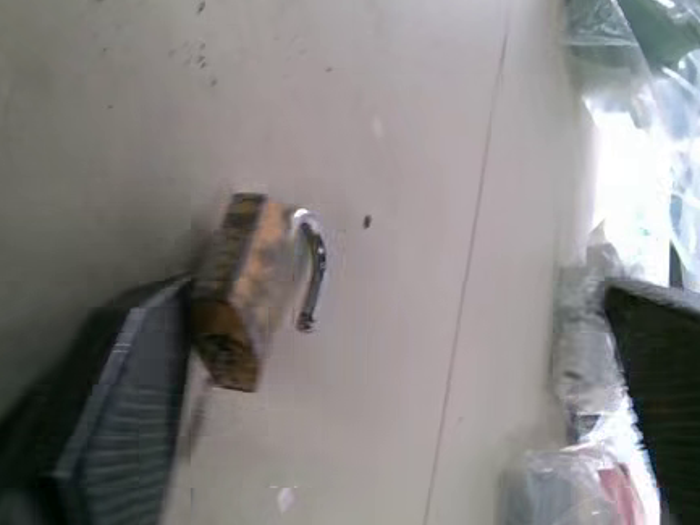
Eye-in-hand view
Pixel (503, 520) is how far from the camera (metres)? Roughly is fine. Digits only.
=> 0.30
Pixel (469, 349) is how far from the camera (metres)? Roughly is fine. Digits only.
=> 0.27
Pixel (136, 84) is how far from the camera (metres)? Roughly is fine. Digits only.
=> 0.09
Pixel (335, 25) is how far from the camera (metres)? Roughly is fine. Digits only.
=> 0.15
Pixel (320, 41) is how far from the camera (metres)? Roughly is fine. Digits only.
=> 0.14
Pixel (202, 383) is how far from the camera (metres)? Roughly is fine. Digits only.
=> 0.11
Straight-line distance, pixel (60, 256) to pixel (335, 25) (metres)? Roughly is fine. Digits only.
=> 0.09
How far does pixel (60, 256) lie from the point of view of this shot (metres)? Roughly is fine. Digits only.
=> 0.08
